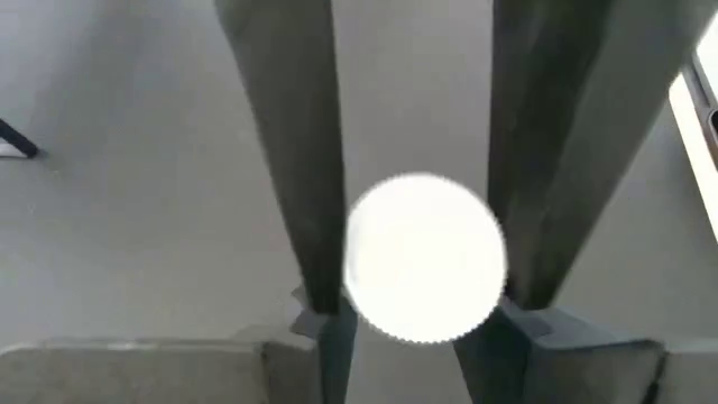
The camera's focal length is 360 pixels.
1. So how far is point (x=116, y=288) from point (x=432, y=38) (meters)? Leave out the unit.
0.32
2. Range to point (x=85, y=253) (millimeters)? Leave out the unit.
244
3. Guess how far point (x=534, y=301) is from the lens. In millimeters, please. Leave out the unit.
64
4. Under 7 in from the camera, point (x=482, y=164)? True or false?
false
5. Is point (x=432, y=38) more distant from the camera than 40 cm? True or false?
false
